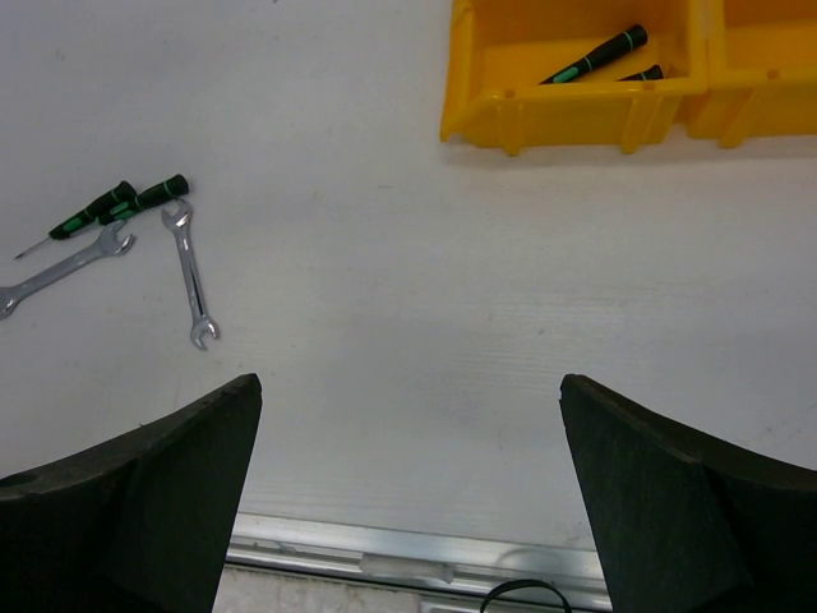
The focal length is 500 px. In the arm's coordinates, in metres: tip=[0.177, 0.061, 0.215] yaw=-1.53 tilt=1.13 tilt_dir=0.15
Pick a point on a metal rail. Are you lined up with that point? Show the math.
Metal rail: at (421, 556)
Spot straight below the gripper: (485, 423)
Offset right in the image ≈ -0.050 m
Offset up in the image ≈ -0.090 m
Image right, in the arm's axes = (cos(yaw), sin(yaw)) = (cos(-1.53), sin(-1.53)) = (0.041, -0.999)
Image up, in the arm's axes = (-sin(yaw), cos(yaw)) = (0.999, 0.041)
Move = offset right * image right + offset up * image up = -0.050 * (0.041, -0.999) + (-0.090) * (0.999, 0.041) = (-0.092, 0.046) m
Goal = tip + move = (0.177, 0.061) + (-0.092, 0.046) = (0.085, 0.107) m
Length of the move = sqrt((-0.092)^2 + 0.046^2) = 0.103 m
Lined up (within 0.02 m)? 0.103 >= 0.02, so no
